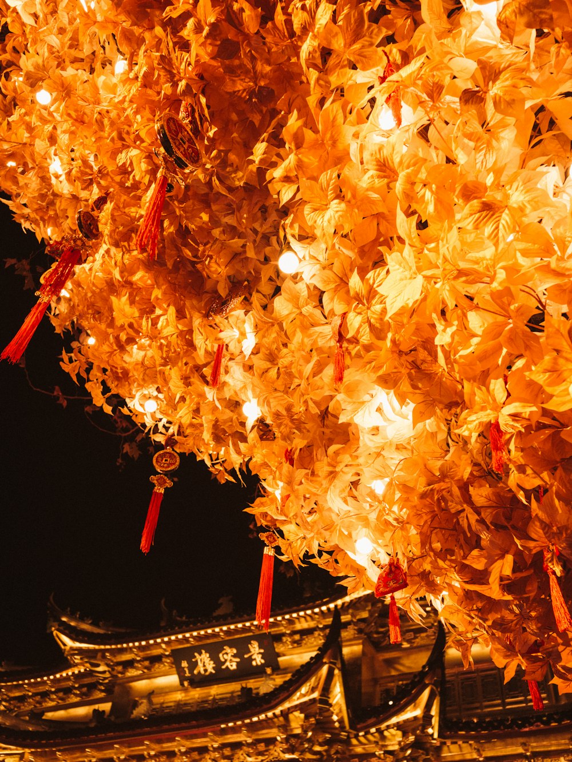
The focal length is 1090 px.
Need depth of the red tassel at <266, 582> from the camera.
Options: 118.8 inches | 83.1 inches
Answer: 118.8 inches
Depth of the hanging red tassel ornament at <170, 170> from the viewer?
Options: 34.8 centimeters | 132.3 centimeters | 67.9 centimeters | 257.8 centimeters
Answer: 257.8 centimeters
